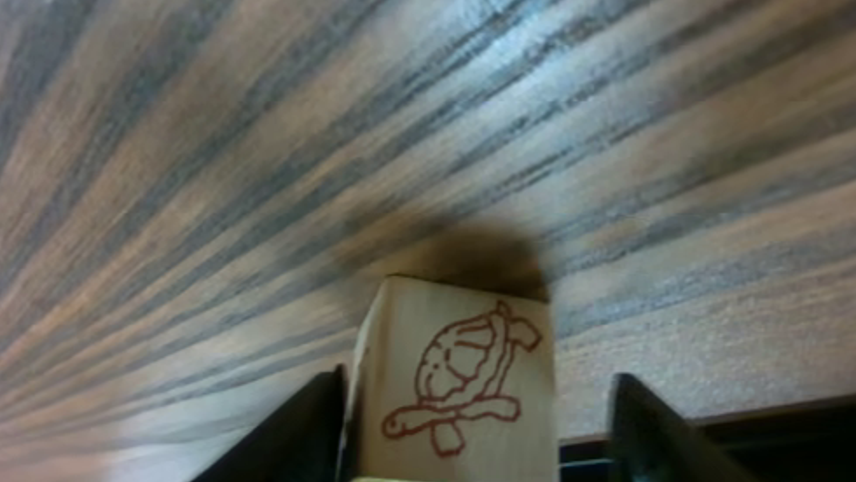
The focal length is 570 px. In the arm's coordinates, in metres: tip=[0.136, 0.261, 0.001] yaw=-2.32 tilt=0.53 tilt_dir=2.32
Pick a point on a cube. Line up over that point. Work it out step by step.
Cube: pixel (453, 444)
Going straight down, the gripper lands at: (479, 319)
Offset right in the picture ≈ -0.003 m
Offset up in the picture ≈ 0.015 m, ignoring height (the point only appears below the landing spot because of the viewpoint)
Picture right, in the arm's axes = (cos(yaw), sin(yaw)) = (cos(-2.32), sin(-2.32)) = (-0.681, -0.732)
Picture up, in the arm's axes = (-sin(yaw), cos(yaw)) = (0.732, -0.681)
Move = offset right · picture right + offset up · picture up = -0.003 · (-0.681, -0.732) + 0.015 · (0.732, -0.681) = (0.013, -0.008) m
Goal = tip + move = (0.136, 0.261) + (0.013, -0.008) = (0.149, 0.253) m
Distance to move = √(0.013² + (-0.008)²) = 0.015 m
Lined up before moving (within 0.02 m)? 0.015 < 0.02, so yes
